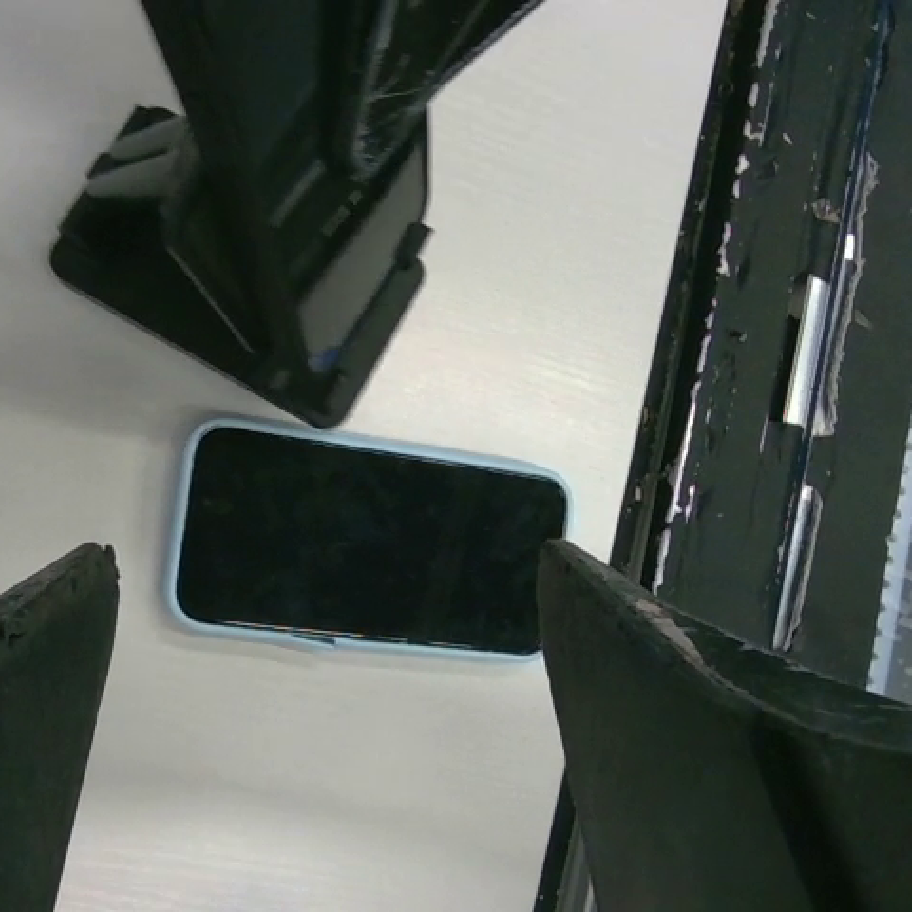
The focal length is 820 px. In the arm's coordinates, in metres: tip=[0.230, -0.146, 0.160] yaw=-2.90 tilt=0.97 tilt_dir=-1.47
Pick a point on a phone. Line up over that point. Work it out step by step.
Phone: pixel (354, 540)
Spot straight below the gripper: (246, 540)
Gap right in the picture ≈ 0.039 m
Gap up in the picture ≈ 0.000 m
Picture right, in the arm's axes = (cos(yaw), sin(yaw)) = (cos(-2.90), sin(-2.90)) = (-0.971, -0.239)
Picture up, in the arm's axes = (-sin(yaw), cos(yaw)) = (0.239, -0.971)
Move = gap right × picture right + gap up × picture up = 0.039 × (-0.971, -0.239) + 0.000 × (0.239, -0.971) = (-0.038, -0.009) m
New position = tip + move = (0.230, -0.146) + (-0.038, -0.009) = (0.192, -0.155) m
Length of the move = √((-0.038)² + (-0.009)²) = 0.039 m
Lined up before the move (within 0.02 m)? 0.039 ≥ 0.02, so no
